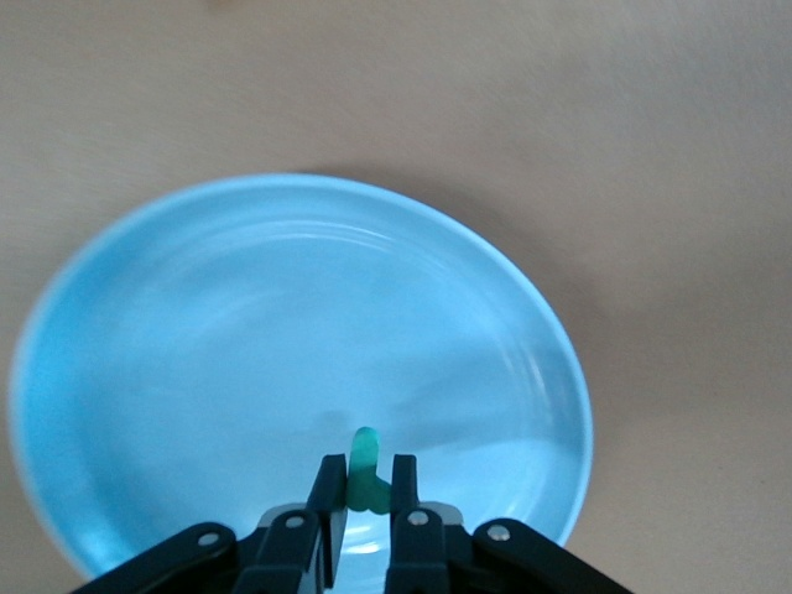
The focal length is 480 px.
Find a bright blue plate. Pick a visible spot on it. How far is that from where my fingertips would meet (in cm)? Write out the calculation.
Where the fingertips would meet: at (369, 483), depth ≈ 16.4 cm
Bright blue plate: at (186, 371), depth ≈ 17.1 cm
Ahead = object depth - fingertip depth = 17.1 - 16.4 = 0.7 cm
Right of the fingertips ≈ -6.6 cm
Down from the fingertips ≈ -3.7 cm
Straight-line distance = sqrt(ahead^2 + right^2 + down^2) = sqrt(0.7^2 + (-6.6)^2 + (-3.7)^2) = 7.6 cm
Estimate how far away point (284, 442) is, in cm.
18.2
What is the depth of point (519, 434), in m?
0.179
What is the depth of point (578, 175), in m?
0.158
